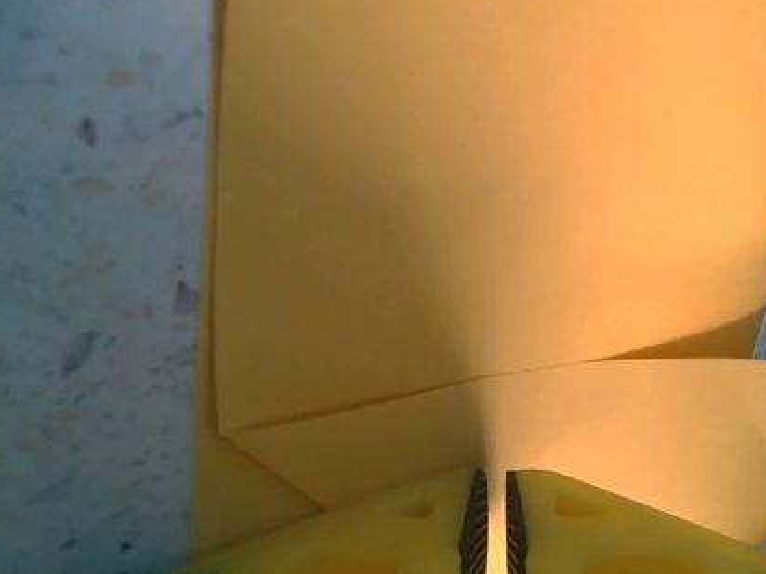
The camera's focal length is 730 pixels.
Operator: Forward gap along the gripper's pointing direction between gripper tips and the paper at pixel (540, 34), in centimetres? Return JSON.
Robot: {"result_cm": 1.1}
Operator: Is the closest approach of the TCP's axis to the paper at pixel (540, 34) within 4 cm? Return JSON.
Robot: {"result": false}
